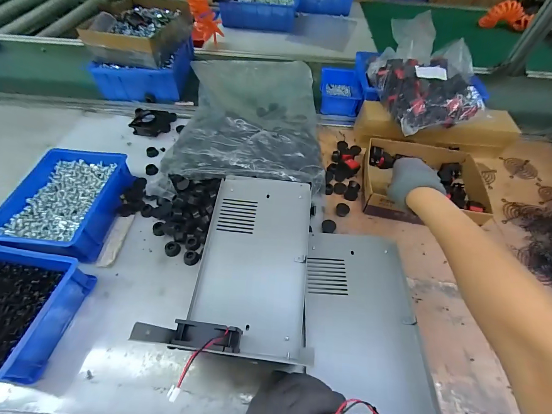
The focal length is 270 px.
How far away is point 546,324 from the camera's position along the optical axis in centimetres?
22.5

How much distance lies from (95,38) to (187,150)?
37.0 centimetres

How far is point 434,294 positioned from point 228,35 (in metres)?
1.05

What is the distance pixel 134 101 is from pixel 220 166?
395 mm

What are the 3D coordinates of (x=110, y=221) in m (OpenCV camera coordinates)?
(-0.291, 0.026, 0.472)

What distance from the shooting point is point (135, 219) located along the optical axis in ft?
1.57

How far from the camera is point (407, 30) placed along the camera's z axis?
65.4 cm

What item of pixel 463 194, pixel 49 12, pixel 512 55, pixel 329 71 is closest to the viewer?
pixel 463 194

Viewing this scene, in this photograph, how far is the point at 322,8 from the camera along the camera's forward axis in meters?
1.08

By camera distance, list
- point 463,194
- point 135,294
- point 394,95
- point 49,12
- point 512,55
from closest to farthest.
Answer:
point 135,294, point 463,194, point 394,95, point 512,55, point 49,12

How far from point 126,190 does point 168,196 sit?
3.22 inches

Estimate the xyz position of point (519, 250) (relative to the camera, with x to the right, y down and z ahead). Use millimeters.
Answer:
(419, 75, 461)

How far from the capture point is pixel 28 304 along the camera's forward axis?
36.1cm

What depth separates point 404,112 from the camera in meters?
0.52

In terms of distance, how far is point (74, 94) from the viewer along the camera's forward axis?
124.7 cm

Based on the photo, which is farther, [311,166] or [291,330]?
[311,166]

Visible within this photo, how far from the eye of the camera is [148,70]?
25.55 inches

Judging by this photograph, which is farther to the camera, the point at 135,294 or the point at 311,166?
the point at 311,166

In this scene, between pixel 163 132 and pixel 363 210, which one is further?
pixel 163 132

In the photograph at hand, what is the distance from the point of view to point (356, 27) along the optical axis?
101.0 centimetres

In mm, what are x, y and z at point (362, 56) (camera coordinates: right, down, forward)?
(229, -399, 712)

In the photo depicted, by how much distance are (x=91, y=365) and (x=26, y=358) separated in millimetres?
69

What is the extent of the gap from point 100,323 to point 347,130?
0.61 m
